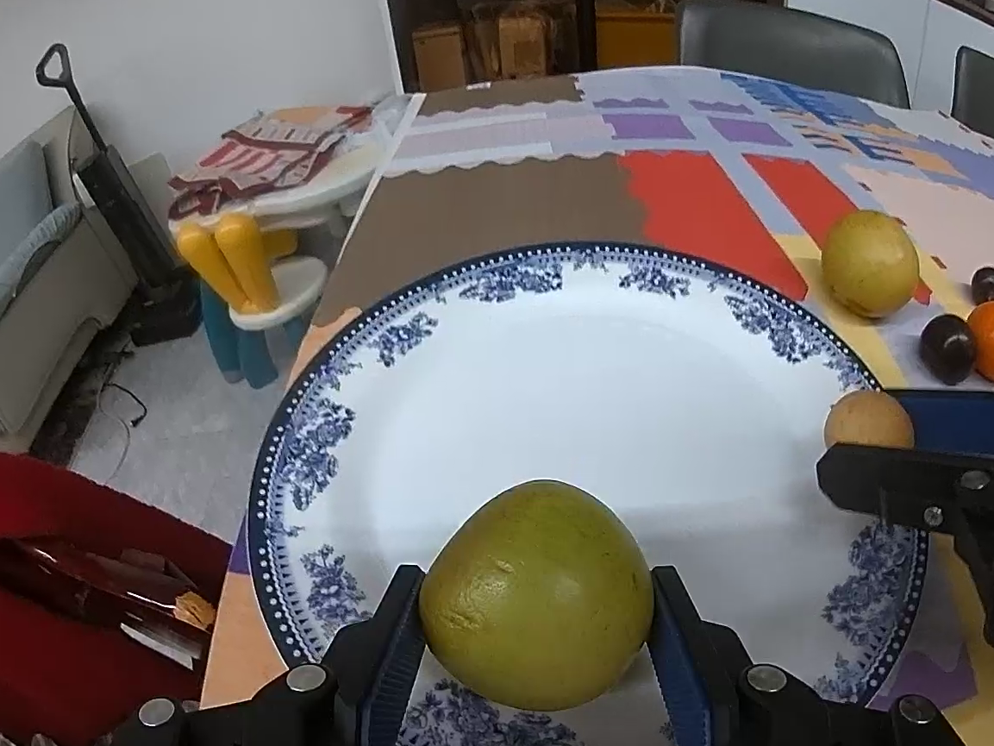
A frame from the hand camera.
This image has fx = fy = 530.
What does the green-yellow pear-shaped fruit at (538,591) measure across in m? 0.04m
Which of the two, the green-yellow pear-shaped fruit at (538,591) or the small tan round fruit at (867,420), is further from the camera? the small tan round fruit
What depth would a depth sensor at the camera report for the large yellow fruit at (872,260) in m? 0.18m
